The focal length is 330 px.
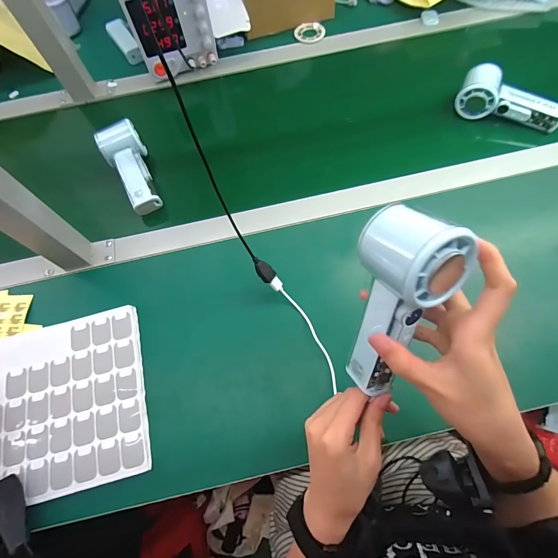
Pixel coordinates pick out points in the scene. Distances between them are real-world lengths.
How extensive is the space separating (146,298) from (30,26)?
1.458 feet

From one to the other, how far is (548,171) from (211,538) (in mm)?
1128

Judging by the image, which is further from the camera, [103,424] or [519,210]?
[519,210]

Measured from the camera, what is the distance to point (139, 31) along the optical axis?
0.527 m

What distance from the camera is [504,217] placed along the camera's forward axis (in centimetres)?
45.8

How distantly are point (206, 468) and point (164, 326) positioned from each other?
0.176m

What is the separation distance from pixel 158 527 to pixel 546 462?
88.0cm

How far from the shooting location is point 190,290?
1.492 feet

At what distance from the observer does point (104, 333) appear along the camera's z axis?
0.421m

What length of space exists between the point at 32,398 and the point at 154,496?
189mm

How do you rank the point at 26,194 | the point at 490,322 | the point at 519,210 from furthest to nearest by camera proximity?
the point at 519,210
the point at 26,194
the point at 490,322

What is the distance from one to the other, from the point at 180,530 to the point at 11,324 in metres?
0.702

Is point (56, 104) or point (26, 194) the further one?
point (56, 104)

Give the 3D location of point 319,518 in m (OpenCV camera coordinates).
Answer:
(0.035, 0.209, 0.289)

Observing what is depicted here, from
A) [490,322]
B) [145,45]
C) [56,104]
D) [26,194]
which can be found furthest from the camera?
[56,104]

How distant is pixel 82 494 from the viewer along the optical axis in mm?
354

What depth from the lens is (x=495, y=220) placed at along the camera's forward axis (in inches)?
18.02

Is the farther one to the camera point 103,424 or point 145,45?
point 145,45

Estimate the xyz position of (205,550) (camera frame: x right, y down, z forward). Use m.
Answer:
(-0.187, 0.691, 0.840)

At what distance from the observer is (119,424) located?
37.8 cm

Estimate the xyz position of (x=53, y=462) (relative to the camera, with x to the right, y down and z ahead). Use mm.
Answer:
(-252, 205, 369)

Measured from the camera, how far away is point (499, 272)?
0.212 metres

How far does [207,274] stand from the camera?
1.522ft
